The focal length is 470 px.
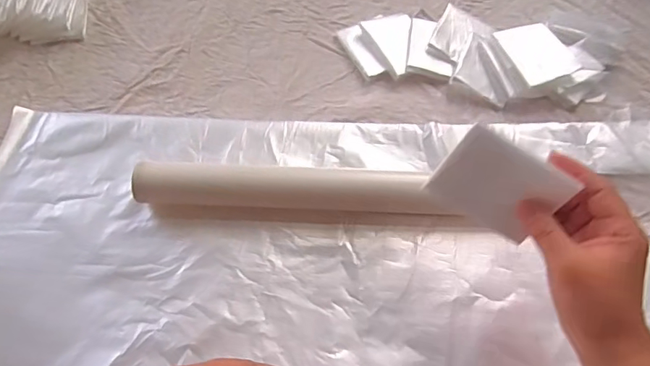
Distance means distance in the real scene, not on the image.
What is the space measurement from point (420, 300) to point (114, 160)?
330 mm

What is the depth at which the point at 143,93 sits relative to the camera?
1.716 feet

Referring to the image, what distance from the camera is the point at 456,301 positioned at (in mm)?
405

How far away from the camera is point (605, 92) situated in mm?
501

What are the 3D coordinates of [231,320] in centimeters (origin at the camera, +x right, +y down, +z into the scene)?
(-8.0, 11.7, 40.1)

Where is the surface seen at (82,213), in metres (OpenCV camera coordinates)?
(-0.231, 0.029, 0.448)

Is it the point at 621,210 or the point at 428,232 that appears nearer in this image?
the point at 621,210

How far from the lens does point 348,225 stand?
43.8cm

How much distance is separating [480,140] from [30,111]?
1.481 feet

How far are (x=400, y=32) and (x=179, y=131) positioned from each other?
0.883ft

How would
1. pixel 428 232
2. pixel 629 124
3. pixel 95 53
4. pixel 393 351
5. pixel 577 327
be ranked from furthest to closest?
1. pixel 95 53
2. pixel 629 124
3. pixel 428 232
4. pixel 393 351
5. pixel 577 327

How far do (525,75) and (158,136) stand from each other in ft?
1.27

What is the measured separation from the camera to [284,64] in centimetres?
54.2

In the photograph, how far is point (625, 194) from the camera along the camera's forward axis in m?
0.46

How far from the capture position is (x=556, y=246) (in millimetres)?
309

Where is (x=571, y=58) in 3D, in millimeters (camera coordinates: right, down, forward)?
(259, -131, 495)

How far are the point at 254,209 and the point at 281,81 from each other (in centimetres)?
16.8

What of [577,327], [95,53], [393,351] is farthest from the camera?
[95,53]

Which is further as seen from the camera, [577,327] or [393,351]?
[393,351]

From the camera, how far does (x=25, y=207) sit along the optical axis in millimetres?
450

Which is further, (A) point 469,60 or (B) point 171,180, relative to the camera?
(A) point 469,60

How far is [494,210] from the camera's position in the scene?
327 millimetres

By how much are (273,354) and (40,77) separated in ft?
1.34
